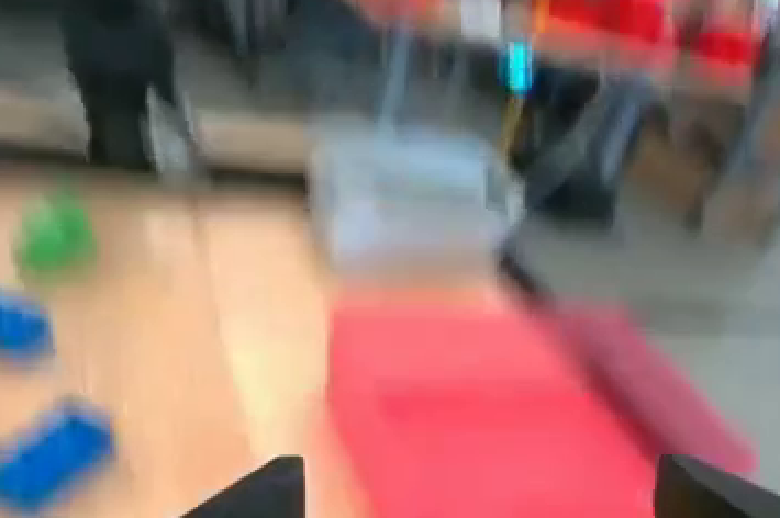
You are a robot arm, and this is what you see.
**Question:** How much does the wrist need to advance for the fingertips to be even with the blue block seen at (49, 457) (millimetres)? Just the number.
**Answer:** 219

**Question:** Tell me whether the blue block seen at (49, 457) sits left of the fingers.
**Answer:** Yep.

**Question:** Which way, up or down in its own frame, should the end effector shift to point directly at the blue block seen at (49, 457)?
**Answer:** down

